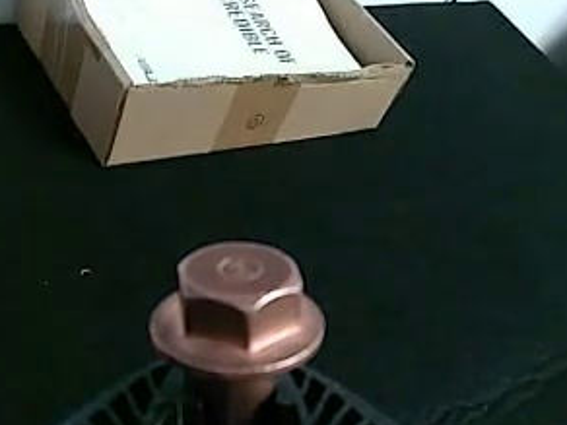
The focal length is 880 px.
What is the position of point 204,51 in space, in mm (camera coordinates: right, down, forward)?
(-39, -81, 447)

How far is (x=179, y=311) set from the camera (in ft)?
0.390

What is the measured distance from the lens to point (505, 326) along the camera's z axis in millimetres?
457

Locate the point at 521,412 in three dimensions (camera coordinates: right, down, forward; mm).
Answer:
(114, 96, 417)

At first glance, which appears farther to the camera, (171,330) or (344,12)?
(344,12)

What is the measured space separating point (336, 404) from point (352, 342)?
0.972ft

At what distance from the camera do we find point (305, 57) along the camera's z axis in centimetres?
48.0

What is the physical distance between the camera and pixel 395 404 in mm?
389

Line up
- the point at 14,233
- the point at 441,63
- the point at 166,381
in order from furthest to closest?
the point at 441,63
the point at 14,233
the point at 166,381

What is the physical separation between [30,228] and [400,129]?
0.841ft

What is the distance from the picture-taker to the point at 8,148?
0.402 m

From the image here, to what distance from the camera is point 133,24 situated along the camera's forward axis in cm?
43.8

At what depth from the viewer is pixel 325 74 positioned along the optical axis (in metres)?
0.460

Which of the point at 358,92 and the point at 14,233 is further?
the point at 358,92

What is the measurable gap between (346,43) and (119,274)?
0.218 m

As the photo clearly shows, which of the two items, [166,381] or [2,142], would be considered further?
[2,142]

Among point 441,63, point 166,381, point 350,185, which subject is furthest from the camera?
point 441,63

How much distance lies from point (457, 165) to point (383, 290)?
0.139 m

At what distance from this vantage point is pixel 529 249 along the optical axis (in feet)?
1.686

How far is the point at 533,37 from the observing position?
0.852m

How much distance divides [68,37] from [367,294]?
185 mm

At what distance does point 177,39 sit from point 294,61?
66mm

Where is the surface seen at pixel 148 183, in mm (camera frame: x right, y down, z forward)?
(-64, -14, 421)
